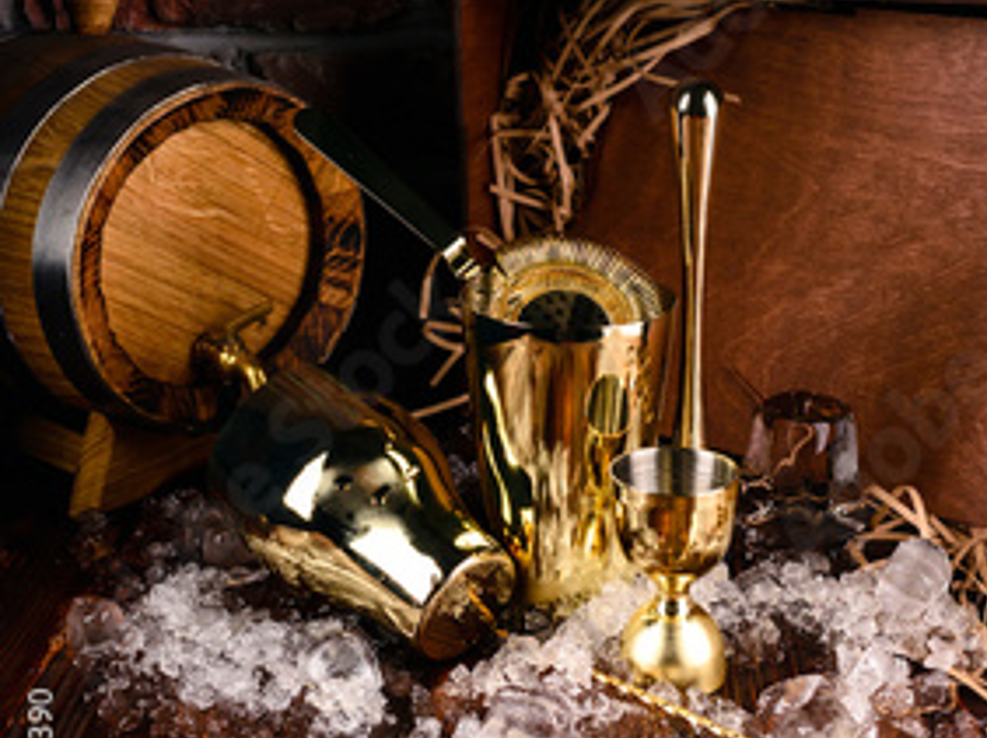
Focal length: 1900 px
depth reading for the gold metal handle	0.90 m.
pixel [201, 260] depth	0.99 m.
pixel [558, 505] z distance from camera	0.90 m.
pixel [54, 211] camera depth	0.92 m.
distance from camera to pixel [607, 306]	0.91 m.
